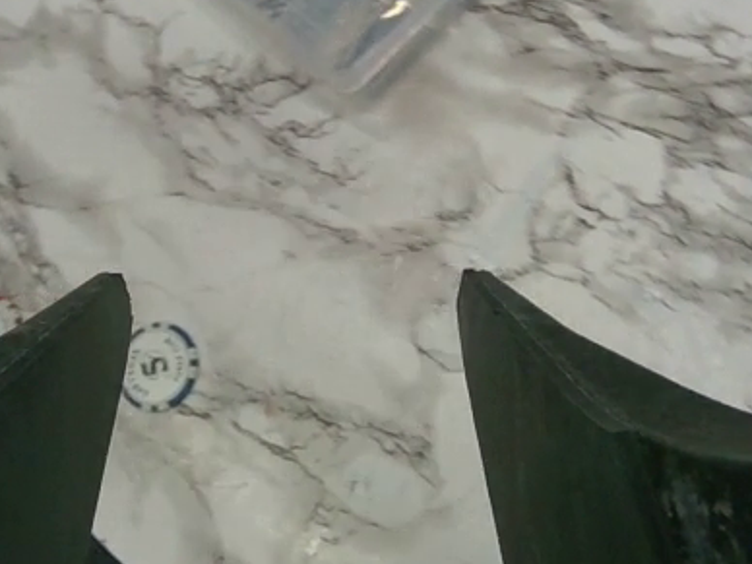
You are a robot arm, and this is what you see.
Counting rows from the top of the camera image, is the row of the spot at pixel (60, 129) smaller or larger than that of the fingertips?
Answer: smaller
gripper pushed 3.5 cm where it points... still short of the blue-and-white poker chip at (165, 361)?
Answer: yes
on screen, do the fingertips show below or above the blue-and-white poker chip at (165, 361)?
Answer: above
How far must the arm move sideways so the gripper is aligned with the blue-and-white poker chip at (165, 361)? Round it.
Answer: left: 6 cm
